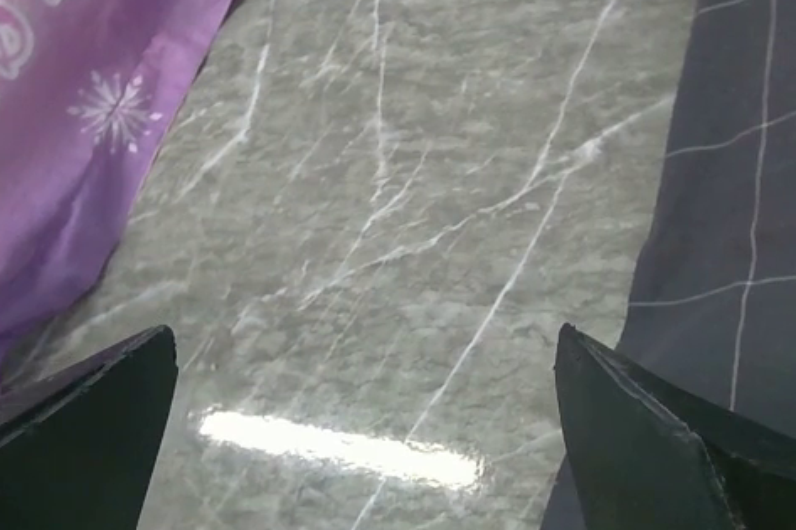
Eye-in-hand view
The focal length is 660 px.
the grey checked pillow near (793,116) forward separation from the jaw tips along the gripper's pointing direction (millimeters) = 185
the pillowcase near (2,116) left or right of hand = left
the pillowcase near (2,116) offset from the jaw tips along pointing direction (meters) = 0.29
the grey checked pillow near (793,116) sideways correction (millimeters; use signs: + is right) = +206
